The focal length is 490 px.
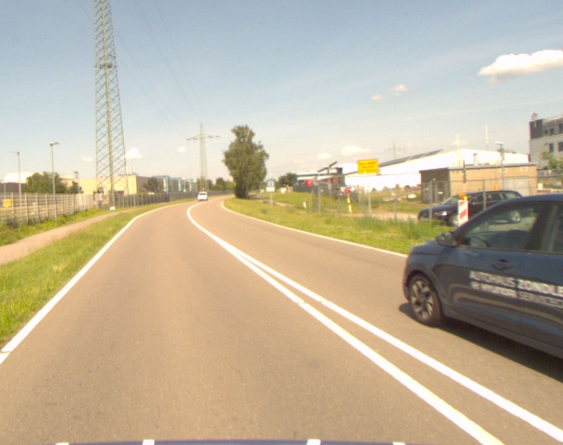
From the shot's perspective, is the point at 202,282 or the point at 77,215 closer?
the point at 202,282

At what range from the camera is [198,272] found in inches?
397

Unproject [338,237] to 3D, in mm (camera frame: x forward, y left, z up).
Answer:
(16707, -1462, -477)

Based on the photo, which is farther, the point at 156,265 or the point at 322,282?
the point at 156,265

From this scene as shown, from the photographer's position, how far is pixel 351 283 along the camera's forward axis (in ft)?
30.3

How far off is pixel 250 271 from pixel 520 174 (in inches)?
1648

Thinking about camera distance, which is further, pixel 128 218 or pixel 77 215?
pixel 77 215

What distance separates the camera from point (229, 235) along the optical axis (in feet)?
61.2

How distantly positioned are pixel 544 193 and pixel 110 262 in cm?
4290

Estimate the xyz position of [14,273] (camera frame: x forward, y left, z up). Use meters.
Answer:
(9.00, 5.49, -1.10)

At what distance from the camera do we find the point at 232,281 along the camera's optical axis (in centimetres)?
909

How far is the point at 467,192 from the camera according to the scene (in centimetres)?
4694

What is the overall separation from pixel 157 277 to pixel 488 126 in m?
43.1

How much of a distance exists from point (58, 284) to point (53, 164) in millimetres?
22214

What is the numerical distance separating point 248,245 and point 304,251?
227 centimetres

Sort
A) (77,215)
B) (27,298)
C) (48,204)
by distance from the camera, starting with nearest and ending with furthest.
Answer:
1. (27,298)
2. (48,204)
3. (77,215)

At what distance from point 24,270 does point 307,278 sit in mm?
5696

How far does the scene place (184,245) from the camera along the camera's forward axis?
599 inches

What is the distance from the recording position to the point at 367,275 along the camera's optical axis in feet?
32.6

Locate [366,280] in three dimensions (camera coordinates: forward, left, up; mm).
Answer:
(9518, -1293, -1021)

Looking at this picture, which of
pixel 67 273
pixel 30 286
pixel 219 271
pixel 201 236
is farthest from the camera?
pixel 201 236

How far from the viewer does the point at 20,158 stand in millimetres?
29873

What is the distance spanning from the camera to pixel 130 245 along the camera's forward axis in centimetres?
1547
